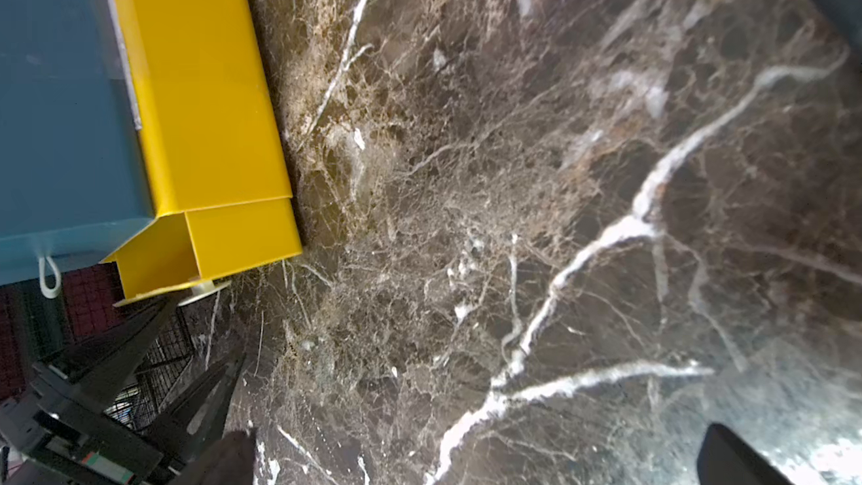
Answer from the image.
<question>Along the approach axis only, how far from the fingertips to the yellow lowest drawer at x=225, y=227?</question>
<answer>15.3 centimetres</answer>
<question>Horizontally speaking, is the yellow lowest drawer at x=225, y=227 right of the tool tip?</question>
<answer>no</answer>
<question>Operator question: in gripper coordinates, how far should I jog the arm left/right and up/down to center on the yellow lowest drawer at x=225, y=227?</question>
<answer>13.8 centimetres left, then 3.3 centimetres down</answer>
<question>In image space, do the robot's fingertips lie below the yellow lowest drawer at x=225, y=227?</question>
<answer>yes</answer>
